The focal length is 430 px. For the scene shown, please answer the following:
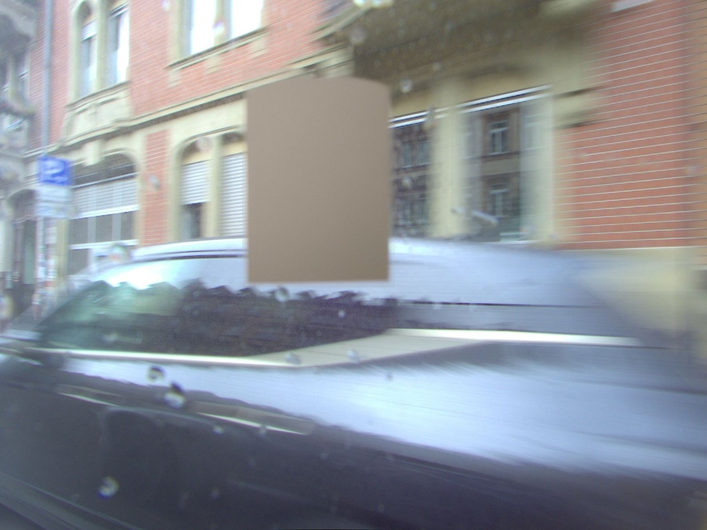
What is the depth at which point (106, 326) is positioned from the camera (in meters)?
3.04

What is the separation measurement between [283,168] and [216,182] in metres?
1.44

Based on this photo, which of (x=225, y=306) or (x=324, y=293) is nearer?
(x=324, y=293)

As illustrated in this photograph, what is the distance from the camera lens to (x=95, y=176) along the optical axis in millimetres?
9926

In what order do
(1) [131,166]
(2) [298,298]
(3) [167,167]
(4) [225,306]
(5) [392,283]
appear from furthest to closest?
(1) [131,166] → (3) [167,167] → (4) [225,306] → (2) [298,298] → (5) [392,283]

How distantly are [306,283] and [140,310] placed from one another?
7.69ft

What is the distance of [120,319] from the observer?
3.14 metres

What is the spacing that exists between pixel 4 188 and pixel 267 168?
29.9ft

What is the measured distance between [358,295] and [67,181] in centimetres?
684

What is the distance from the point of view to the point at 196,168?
7780mm

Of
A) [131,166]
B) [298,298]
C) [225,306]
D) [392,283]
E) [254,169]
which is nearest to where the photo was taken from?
[392,283]

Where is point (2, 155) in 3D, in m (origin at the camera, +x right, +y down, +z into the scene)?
(-8.52, -2.57, 10.08)

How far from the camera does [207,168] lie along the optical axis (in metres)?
7.65

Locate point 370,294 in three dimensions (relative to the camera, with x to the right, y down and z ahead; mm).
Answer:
(58, 102, 1548)

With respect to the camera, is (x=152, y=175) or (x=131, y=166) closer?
(x=152, y=175)

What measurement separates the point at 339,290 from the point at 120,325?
2.37m

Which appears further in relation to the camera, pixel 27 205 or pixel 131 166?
pixel 27 205

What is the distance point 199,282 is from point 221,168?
5856mm

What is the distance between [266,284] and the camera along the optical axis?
1691mm

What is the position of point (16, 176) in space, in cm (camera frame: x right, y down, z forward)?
(-885, -224, 1088)

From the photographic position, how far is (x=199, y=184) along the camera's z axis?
25.3 ft

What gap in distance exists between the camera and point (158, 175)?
801 centimetres

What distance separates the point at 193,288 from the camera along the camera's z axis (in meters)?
1.93
